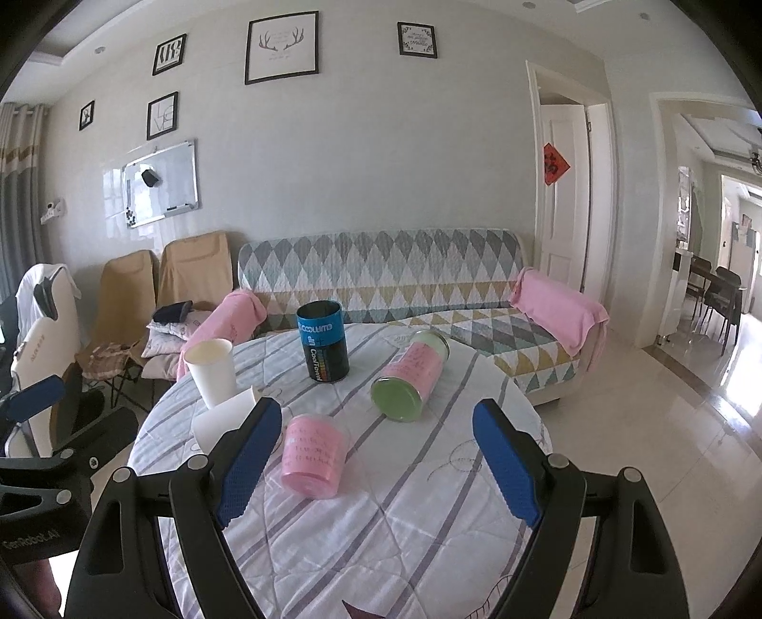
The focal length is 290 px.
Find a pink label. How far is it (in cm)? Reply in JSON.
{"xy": [419, 364], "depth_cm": 35.2}
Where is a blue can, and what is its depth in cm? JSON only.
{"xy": [318, 319], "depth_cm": 38.0}
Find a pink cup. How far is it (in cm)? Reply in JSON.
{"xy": [315, 445], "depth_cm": 25.0}
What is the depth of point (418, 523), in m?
0.21
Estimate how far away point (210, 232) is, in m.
1.43
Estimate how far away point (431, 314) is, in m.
1.50
